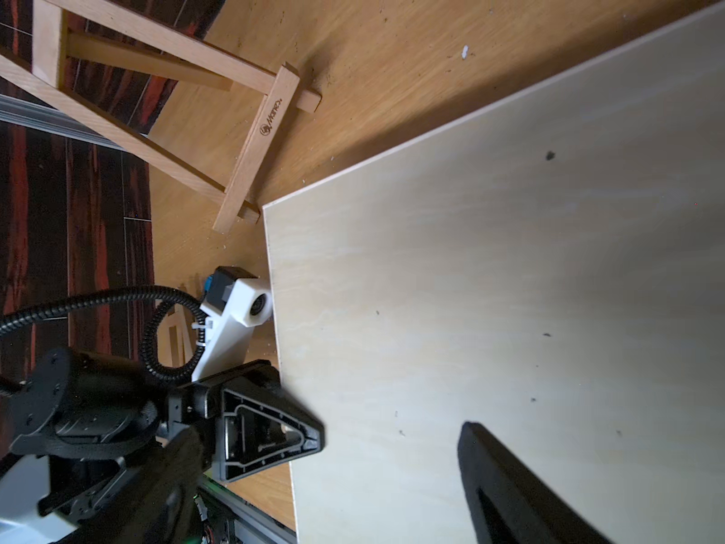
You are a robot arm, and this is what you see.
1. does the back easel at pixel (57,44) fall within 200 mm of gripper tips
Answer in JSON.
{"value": false}
